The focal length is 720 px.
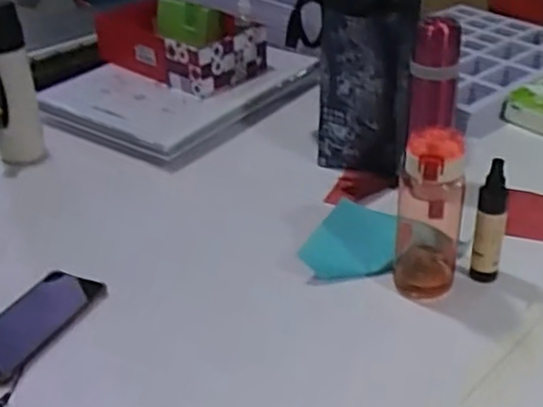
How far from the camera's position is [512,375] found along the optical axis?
73.0 centimetres

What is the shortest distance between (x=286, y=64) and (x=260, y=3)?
138 millimetres

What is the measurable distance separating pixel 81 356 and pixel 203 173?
441mm

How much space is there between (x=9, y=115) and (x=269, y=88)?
45.2 cm

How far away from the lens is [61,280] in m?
0.90

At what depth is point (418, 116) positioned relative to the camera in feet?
3.25

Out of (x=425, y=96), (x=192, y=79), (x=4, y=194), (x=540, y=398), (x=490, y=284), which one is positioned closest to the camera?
(x=540, y=398)

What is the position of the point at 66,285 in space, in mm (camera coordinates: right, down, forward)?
(-246, 99, 888)

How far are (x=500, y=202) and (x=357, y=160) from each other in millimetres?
309

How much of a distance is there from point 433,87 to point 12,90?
2.128 feet

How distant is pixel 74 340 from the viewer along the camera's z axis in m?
0.81

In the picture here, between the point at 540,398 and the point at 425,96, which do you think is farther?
the point at 425,96

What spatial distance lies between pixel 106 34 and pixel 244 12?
0.949 ft

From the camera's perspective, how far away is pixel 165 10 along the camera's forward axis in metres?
1.42

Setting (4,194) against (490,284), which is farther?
(4,194)

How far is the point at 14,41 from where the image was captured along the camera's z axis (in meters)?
1.14

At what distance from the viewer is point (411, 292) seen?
0.86 m

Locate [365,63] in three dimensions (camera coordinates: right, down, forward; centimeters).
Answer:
(13.3, -19.6, 100.1)

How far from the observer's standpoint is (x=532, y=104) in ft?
3.93

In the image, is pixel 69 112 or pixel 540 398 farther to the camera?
pixel 69 112

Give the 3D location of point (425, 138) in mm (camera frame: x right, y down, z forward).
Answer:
(163, -69, 751)

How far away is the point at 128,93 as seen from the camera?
1.30 m

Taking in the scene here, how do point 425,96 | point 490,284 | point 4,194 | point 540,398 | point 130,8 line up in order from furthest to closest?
point 130,8 > point 4,194 > point 425,96 > point 490,284 > point 540,398
